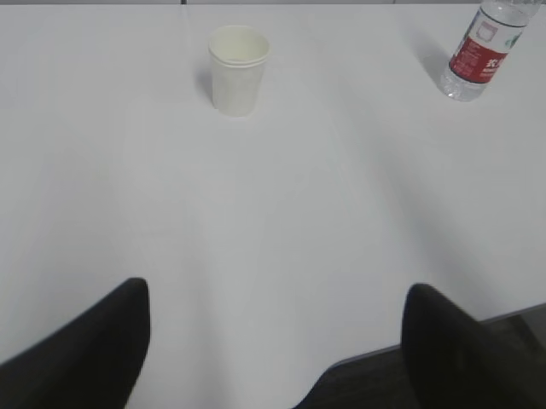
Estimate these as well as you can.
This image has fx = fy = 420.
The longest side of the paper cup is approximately 10.1 cm.
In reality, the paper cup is 5.7 cm wide.
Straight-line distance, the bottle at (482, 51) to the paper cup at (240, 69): 30.3 cm.
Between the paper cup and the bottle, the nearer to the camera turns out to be the paper cup.
